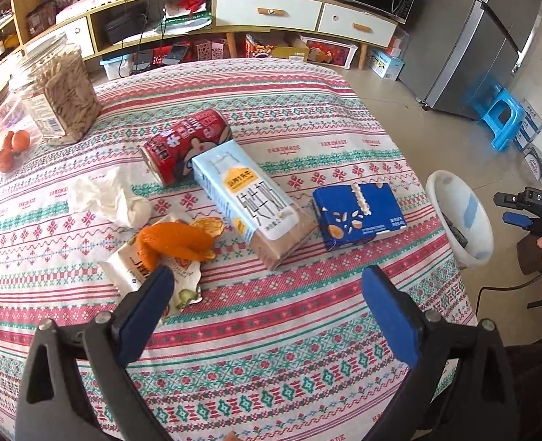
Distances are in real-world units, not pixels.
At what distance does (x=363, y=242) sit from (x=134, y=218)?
0.705ft

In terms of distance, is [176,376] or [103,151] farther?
[103,151]

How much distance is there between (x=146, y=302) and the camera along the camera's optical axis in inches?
3.23

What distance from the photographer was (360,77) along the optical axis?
1.061 m

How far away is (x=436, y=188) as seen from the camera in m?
0.359

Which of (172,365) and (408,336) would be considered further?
(172,365)

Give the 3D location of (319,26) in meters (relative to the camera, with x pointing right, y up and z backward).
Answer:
(0.236, 0.905, -0.798)

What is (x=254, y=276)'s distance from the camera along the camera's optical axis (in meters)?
0.197

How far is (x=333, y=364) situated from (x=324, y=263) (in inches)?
3.73

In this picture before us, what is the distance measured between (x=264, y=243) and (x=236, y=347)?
0.088 m

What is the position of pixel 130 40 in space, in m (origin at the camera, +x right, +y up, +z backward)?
(-0.595, 0.742, -0.620)

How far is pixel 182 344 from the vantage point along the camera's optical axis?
16.0cm

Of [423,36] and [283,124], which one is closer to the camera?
[283,124]

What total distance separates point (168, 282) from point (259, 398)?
0.128m

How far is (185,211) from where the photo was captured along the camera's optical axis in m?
0.215

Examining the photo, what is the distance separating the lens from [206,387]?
0.146 meters

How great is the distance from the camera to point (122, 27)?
22.17 inches

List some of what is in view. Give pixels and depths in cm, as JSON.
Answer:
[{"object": "crumpled tissue", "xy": [106, 199], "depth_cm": 16.9}, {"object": "crumpled snack wrapper", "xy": [141, 270], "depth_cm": 16.7}, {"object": "blue snack box", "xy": [356, 214], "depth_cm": 21.1}, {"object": "tabletop", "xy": [277, 343], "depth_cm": 17.3}, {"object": "pale blue milk carton", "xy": [247, 199], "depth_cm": 18.5}, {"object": "red can", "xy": [186, 146], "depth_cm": 19.5}]
